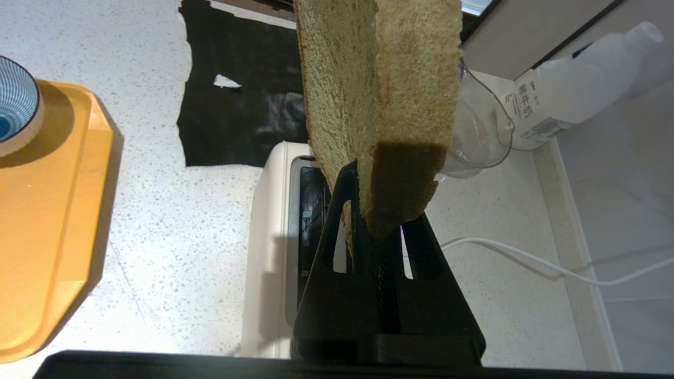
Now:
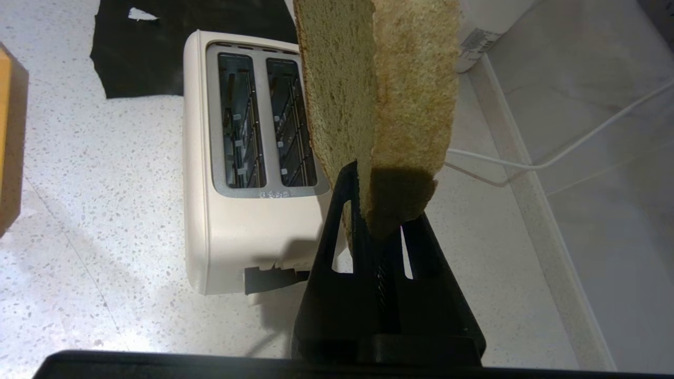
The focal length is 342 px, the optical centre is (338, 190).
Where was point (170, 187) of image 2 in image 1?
[232, 262]
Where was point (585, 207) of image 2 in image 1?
[649, 328]
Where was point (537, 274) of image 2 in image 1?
out of view
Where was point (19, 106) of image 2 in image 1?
[113, 172]
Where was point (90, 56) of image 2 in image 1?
[177, 122]
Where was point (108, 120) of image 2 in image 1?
[184, 188]
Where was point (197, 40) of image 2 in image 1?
[282, 156]
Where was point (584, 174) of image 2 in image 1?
[652, 292]
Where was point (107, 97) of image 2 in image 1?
[186, 164]
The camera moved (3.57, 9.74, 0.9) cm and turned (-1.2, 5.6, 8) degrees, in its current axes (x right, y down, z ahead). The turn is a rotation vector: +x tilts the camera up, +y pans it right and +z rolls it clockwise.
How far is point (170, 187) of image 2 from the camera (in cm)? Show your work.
Same point in image 1: (232, 262)
Lens distortion: small
Corrected for the turn = (232, 262) rotated by (1.2, -5.6, -8) degrees = (206, 274)
Disparity in y = 274 − 187 = 87 px
Pixels from centre = 274 − 190 = 84 px
Depth = (focal length × move down − pixels from centre × move ahead) / disparity = (342 × 9.74 − 84 × 0.9) / 87 = (3331.08 − 75.6) / 87 = 3255.48 / 87 = 37.4 cm
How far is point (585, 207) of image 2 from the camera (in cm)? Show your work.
Same point in image 1: (649, 328)
Lens distortion: small
Corrected for the turn = (649, 328) rotated by (1.2, -5.6, -8) degrees = (605, 271)
Disparity in y = 271 − 207 = 64 px
Pixels from centre = 271 − 190 = 81 px
Depth = (focal length × move down − pixels from centre × move ahead) / disparity = (342 × 9.74 − 81 × 0.9) / 64 = (3331.08 − 72.9) / 64 = 3258.18 / 64 = 50.9 cm
